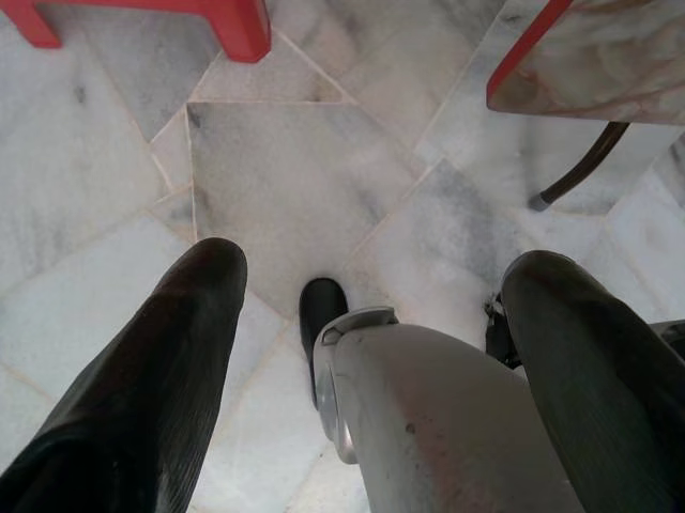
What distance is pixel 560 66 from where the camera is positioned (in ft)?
1.007

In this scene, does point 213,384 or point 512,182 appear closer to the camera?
point 213,384

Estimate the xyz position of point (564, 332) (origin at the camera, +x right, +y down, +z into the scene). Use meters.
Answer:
(0.040, 0.014, 0.079)

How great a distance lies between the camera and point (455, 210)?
0.656 meters

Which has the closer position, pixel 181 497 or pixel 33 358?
pixel 181 497

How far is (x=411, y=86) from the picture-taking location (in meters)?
0.651

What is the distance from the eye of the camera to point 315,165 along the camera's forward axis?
63.8 centimetres

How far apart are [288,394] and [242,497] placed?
0.524ft

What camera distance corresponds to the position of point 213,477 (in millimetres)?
618

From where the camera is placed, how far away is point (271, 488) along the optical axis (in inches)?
24.54

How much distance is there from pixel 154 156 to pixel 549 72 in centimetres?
51.9

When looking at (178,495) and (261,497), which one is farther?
(261,497)

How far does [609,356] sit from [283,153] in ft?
1.983

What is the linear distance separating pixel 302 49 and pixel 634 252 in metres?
0.599

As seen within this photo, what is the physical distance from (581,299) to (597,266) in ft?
2.268

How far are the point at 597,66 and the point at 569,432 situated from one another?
315 millimetres

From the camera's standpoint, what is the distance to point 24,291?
0.606 metres

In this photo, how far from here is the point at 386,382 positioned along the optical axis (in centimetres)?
16.2

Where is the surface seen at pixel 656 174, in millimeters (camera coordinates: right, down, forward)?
(494, -132, 687)

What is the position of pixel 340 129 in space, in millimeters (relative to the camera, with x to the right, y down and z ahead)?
(-7, -189, 641)

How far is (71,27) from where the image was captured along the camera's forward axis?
60.9 centimetres
